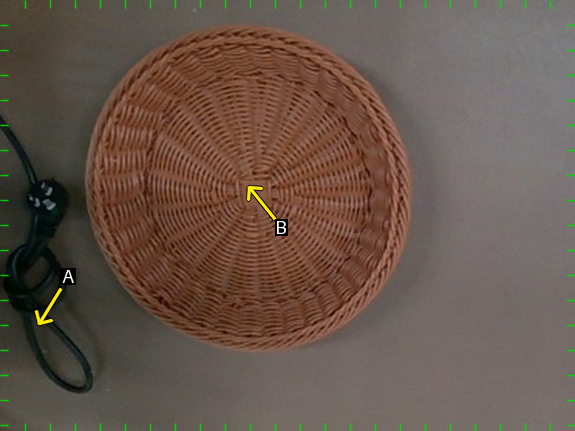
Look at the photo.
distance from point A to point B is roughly 0.27 meters
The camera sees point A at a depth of 0.66 meters.
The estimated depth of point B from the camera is 0.59 meters.
